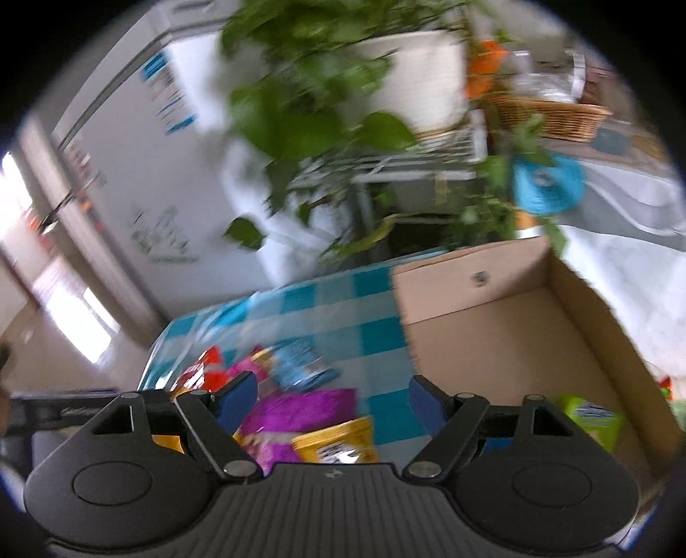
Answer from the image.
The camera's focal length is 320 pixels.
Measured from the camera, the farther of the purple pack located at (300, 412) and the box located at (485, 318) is the box.
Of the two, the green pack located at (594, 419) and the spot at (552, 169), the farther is the spot at (552, 169).
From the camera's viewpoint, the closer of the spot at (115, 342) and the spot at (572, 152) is the spot at (572, 152).
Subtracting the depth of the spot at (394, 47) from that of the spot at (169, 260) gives 13.2 inches.
